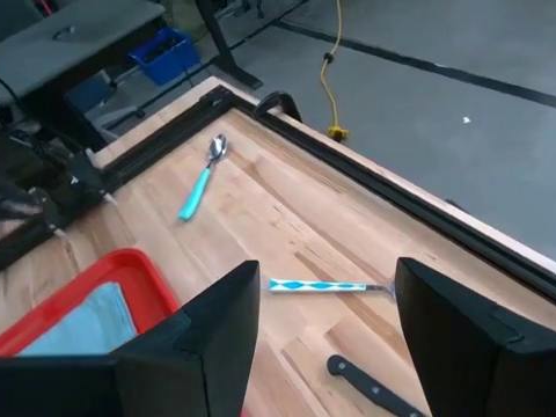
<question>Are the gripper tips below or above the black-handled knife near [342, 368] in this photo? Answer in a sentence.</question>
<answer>In the photo, the gripper tips are above the black-handled knife near [342, 368].</answer>
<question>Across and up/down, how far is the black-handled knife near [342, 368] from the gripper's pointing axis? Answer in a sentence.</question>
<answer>It's 4.2 cm right and 23.4 cm down in the gripper's frame.</answer>
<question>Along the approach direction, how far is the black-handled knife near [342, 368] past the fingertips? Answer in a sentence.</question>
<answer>Ignoring sideways offset, the black-handled knife near [342, 368] is ahead of the fingertips along the gripper's axis by 20.8 cm.</answer>
